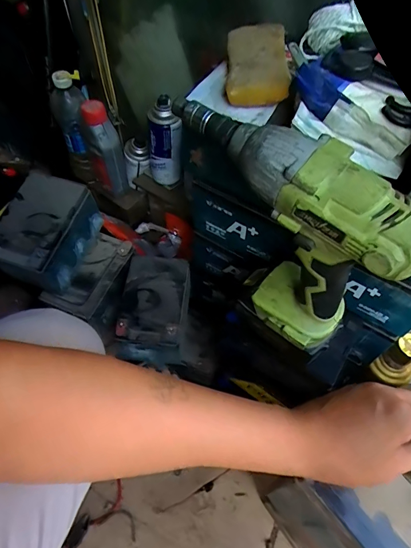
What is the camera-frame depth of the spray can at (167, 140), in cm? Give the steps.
Opposite edges: (163, 94), (168, 187)
Physical size across the view: about 17.1 cm
Size in the image = sqrt((168 - 163)^2 + (187 - 94)^2) = 93 px
Focal length: about 380 px
Depth = focal length * physical size / size in the image = 380 * 17.1 / 93 = 69.9 cm
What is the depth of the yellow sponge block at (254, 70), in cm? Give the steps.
Opposite edges: (257, 24), (257, 106)
Physical size across the view: about 8.0 cm
Size in the image = 106 - 24 = 82 px
Depth = focal length * physical size / size in the image = 380 * 8.0 / 82 = 37.1 cm
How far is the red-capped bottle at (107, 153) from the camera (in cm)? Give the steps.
Opposite edges: (90, 99), (118, 196)
Physical size across the view: about 19.9 cm
Size in the image = sqrt((118 - 90)^2 + (196 - 99)^2) = 101 px
Depth = focal length * physical size / size in the image = 380 * 19.9 / 101 = 74.9 cm
